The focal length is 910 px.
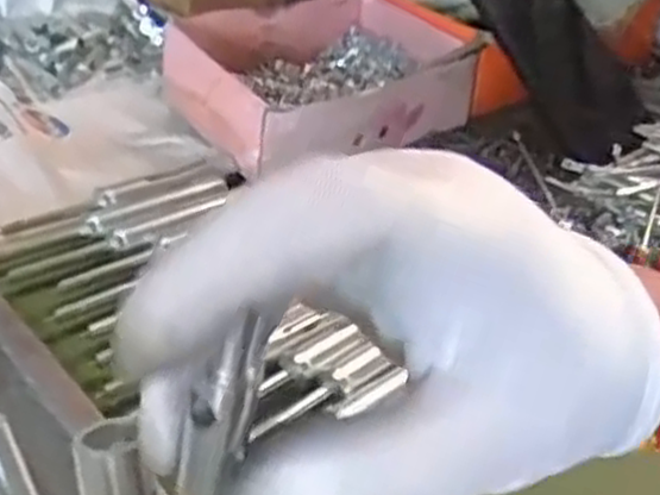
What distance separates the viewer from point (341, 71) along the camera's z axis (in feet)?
2.12

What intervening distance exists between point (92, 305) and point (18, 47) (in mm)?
302

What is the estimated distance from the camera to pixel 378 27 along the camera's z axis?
658mm

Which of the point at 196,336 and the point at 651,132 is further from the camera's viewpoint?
the point at 651,132

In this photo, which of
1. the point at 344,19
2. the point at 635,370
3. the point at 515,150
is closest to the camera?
the point at 635,370

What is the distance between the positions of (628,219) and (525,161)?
0.240 ft

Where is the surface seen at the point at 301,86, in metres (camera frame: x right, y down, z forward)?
(-0.020, -0.112, 0.632)

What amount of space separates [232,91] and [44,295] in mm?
162

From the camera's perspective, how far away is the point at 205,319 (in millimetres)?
146

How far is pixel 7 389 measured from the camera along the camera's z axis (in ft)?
1.30

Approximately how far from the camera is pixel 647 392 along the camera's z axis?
207 mm

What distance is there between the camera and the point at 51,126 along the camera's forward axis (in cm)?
60.0

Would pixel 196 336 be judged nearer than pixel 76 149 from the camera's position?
Yes

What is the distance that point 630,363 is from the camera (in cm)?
20.0

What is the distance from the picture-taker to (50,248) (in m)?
0.49

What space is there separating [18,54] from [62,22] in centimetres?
6.0

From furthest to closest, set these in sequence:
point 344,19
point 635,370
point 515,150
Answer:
point 344,19, point 515,150, point 635,370

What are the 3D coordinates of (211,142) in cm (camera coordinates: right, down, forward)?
(-7.5, -6.6, 56.5)

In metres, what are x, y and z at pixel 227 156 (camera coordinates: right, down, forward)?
(-0.063, -0.056, 0.555)

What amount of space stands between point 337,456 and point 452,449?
2.4 centimetres

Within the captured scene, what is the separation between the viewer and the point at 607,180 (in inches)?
21.62

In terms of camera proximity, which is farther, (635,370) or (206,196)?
(206,196)

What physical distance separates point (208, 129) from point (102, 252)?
0.12m
